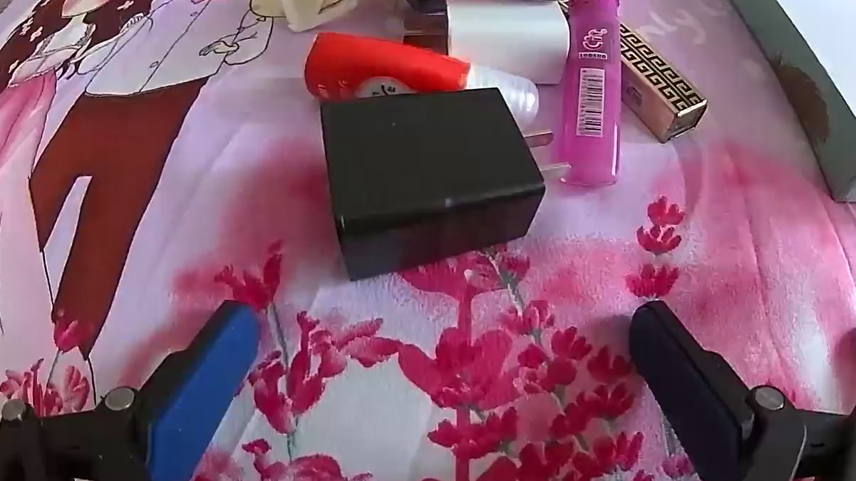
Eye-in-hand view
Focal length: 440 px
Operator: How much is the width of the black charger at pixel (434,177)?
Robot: Approx. 5.0 cm.
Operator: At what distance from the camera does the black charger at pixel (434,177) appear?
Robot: Approx. 10.2 cm.
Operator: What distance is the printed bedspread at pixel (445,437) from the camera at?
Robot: Approx. 8.7 cm.
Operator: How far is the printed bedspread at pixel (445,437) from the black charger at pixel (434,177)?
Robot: Approx. 6.1 cm.
